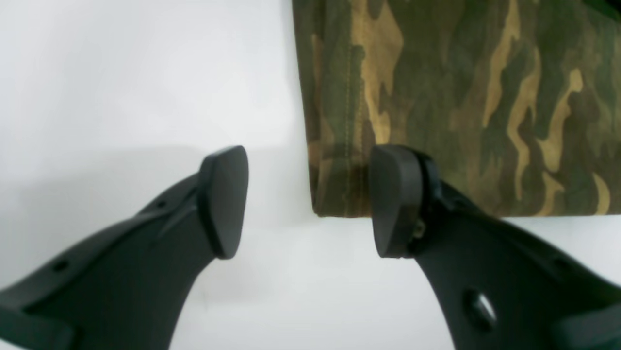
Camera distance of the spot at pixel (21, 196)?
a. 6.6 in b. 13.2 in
a.
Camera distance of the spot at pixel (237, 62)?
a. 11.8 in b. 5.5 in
b.
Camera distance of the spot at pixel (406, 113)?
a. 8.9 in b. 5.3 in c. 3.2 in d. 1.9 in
b.
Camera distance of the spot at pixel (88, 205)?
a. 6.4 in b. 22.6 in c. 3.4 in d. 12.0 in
a.
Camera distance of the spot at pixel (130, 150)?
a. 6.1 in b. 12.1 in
a.
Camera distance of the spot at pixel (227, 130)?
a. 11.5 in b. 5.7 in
b.
